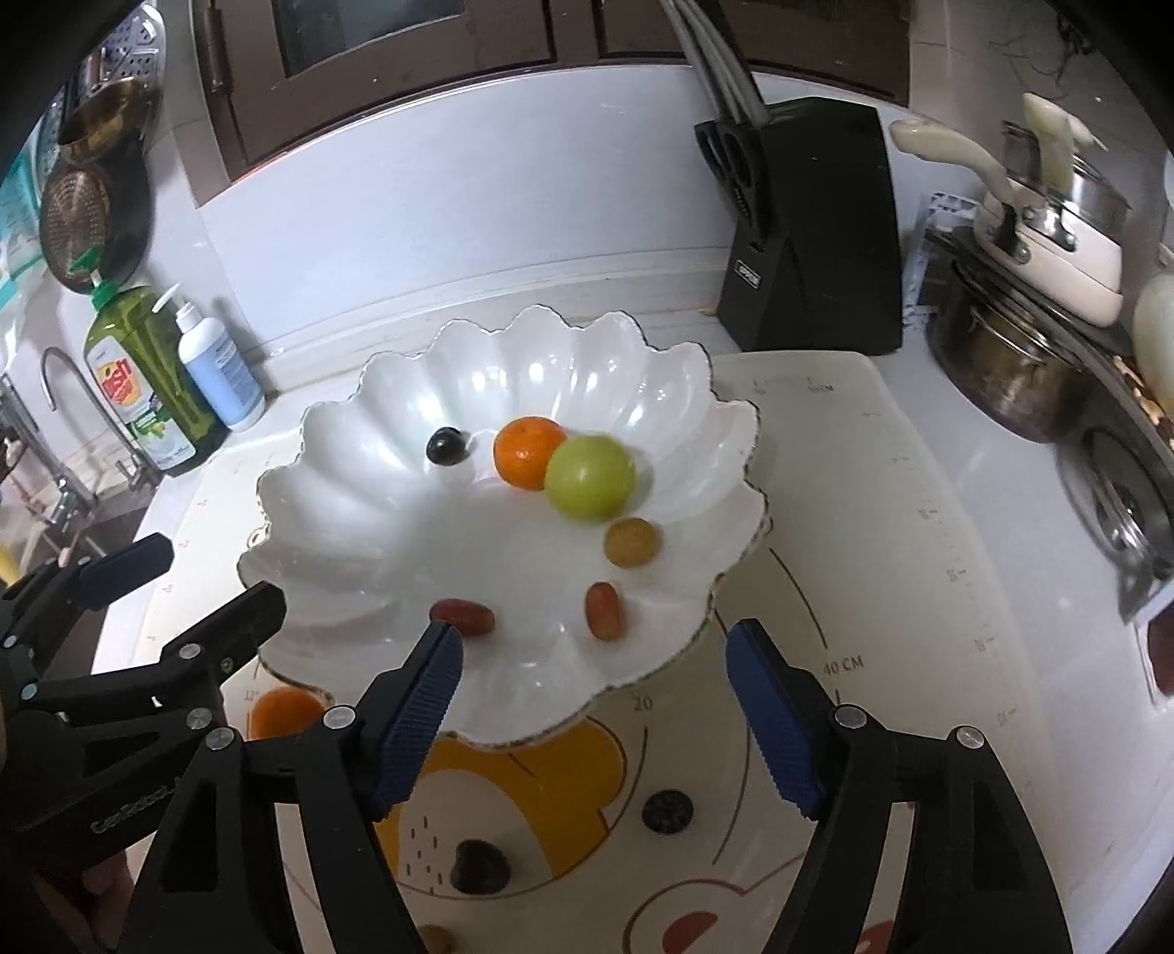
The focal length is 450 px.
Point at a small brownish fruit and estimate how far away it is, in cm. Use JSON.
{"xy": [630, 541], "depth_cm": 22.1}
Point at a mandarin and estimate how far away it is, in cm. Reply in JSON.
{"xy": [529, 452], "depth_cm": 25.5}
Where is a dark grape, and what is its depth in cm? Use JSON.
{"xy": [445, 446], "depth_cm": 28.4}
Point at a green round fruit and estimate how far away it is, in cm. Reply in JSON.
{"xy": [591, 478], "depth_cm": 23.3}
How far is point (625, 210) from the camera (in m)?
0.346
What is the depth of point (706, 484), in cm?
22.5
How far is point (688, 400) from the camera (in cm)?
25.0
